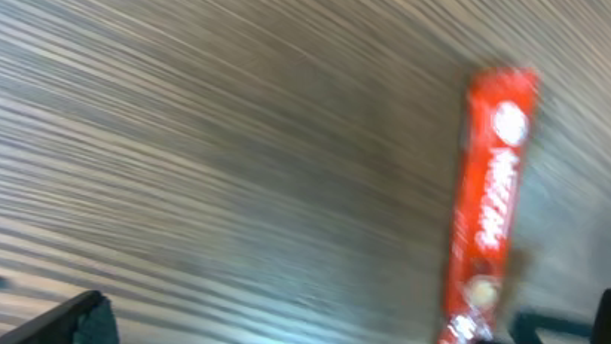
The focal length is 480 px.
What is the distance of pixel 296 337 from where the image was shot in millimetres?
205

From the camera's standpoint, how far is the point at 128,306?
17.3 cm

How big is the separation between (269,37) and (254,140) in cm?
3.5

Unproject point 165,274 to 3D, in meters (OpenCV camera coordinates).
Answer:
(-0.048, 0.035, 0.174)

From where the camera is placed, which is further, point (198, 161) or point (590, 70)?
point (590, 70)

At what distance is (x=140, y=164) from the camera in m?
0.16

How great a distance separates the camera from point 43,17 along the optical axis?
0.442 ft

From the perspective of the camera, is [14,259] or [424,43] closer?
[14,259]

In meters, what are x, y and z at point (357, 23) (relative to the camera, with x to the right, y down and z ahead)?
(0.018, -0.052, 0.166)

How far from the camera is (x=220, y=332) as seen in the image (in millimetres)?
191

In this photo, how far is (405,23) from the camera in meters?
0.17

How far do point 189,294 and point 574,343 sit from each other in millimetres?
201

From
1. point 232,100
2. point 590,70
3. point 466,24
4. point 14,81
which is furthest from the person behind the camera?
point 590,70

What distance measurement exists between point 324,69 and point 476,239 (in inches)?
4.16

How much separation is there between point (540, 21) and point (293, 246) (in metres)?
0.14

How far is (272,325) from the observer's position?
198 mm

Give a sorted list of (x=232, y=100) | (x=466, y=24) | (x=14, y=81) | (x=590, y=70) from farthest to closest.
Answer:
(x=590, y=70) → (x=466, y=24) → (x=232, y=100) → (x=14, y=81)

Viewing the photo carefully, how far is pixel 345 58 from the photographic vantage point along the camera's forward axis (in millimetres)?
169

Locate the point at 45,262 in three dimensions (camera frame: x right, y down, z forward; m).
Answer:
(-0.080, 0.028, 0.158)

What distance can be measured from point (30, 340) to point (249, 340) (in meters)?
0.13

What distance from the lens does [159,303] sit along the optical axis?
0.18 metres

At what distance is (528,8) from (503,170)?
0.226 feet
